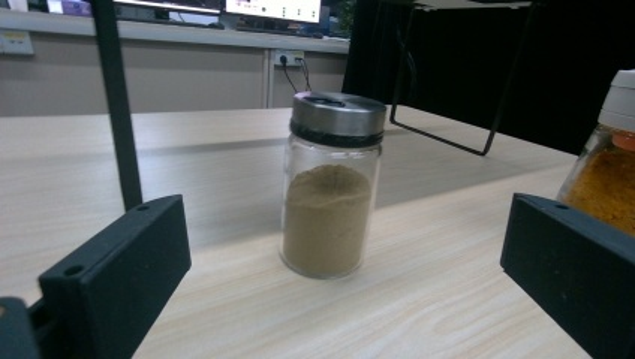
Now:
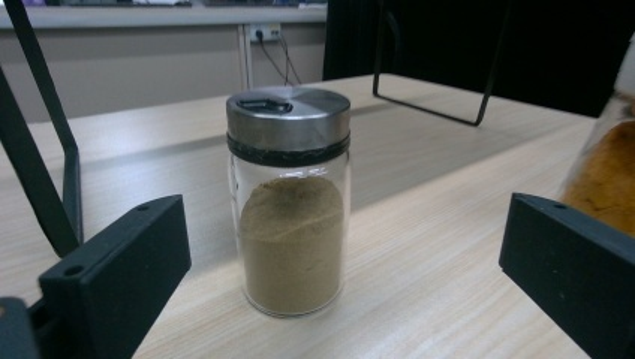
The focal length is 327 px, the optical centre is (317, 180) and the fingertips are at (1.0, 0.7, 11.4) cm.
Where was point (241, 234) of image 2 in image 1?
[288, 202]
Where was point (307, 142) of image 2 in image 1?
[354, 130]
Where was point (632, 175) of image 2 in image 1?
[610, 194]
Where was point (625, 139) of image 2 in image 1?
[606, 165]
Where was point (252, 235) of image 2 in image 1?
[298, 203]
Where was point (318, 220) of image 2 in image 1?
[351, 197]
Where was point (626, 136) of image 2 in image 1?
[608, 163]
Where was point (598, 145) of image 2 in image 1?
[584, 169]
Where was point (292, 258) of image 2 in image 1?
[330, 223]
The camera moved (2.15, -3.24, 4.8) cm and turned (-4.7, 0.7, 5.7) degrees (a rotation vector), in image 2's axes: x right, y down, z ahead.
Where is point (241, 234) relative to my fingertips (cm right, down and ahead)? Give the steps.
Same point in image 1: (288, 202)
Lens distortion: small
With the camera's turn undone = (288, 202) rotated by (4.7, -0.7, -5.7) degrees = (285, 178)
Disparity in y = 178 - 234 = -56 px
Pixels from centre = 178 - 180 = -2 px
Depth = (focal length × move down - pixels from centre × move ahead) / disparity = (327 × (-3.24) - (-2) × 4.8) / (-56) = (-1059.48 - (-9.6)) / (-56) = -1049.88 / (-56) = 18.7 cm
Right of the camera = (x - centre x) × depth / focal length = (241 - 317) × 18.7 / 327 = -4.3 cm
Down from the camera = (y - centre y) × depth / focal length = (234 - 180) × 18.7 / 327 = 3.1 cm
Offset = (right, down, depth) - fingertips = (-4.3, 3.1, 18.7) - (1.0, 0.7, 11.4) = (-5.3, 2.4, 7.3) cm
Between the fingers? no
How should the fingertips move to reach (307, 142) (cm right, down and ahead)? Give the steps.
Same point in image 1: (354, 130)
Lens distortion: small
With the camera's turn undone = (354, 130) rotated by (4.7, -0.7, -5.7) degrees = (344, 99)
Disparity in y = 99 - 142 = -43 px
Pixels from centre = 99 - 180 = -81 px
Depth = (focal length × move down - pixels from centre × move ahead) / disparity = (327 × (-3.24) - (-81) × 4.8) / (-43) = (-1059.48 - (-388.8)) / (-43) = -670.68 / (-43) = 15.6 cm
Right of the camera = (x - centre x) × depth / focal length = (307 - 317) × 15.6 / 327 = -0.5 cm
Down from the camera = (y - centre y) × depth / focal length = (142 - 180) × 15.6 / 327 = -1.8 cm
Offset = (right, down, depth) - fingertips = (-0.5, -1.8, 15.6) - (1.0, 0.7, 11.4) = (-1.5, -2.5, 4.2) cm
Between the fingers? no
